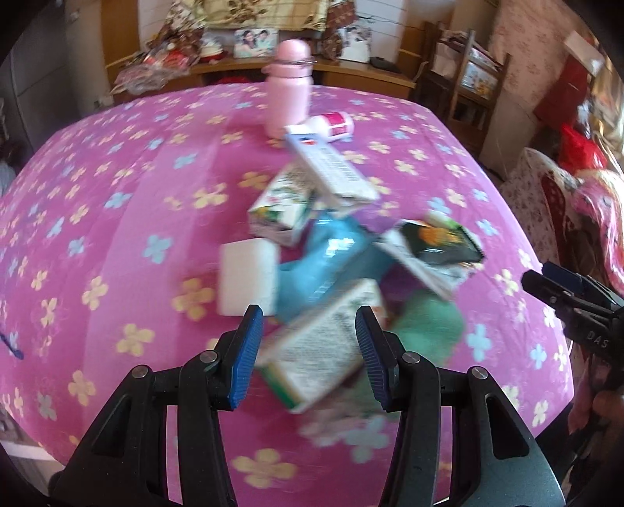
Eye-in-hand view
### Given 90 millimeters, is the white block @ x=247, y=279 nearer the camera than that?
No

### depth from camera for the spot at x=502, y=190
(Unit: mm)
It's roughly 819 millimeters from the lens.

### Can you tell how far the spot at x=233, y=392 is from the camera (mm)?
About 65 millimeters from the camera.

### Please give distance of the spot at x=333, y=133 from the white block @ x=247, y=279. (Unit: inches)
The distance is about 11.1 inches.

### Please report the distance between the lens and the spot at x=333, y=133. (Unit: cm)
Depth: 34.3 centimeters.

